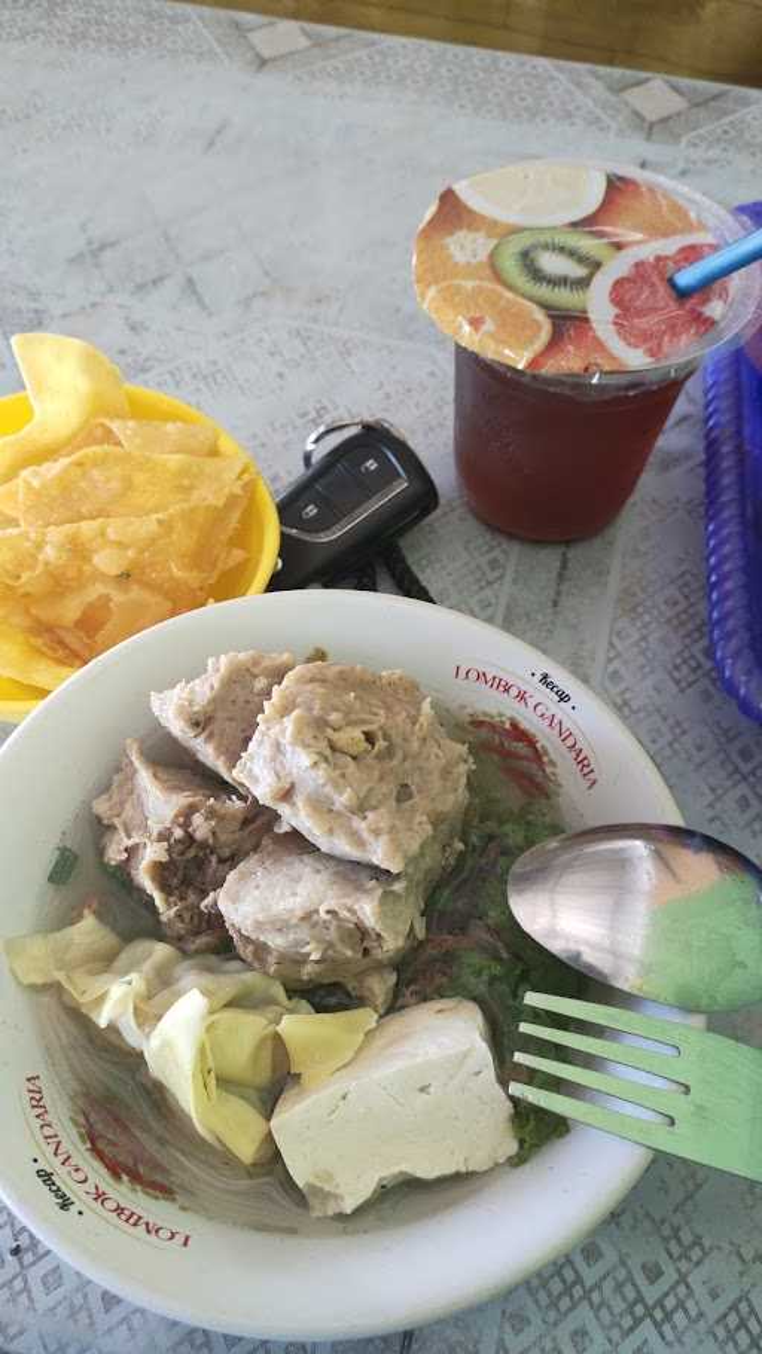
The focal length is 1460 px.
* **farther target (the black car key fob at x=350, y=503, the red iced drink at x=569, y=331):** The black car key fob
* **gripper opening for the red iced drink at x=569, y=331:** 3.7 inches
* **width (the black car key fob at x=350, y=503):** 1.5 inches
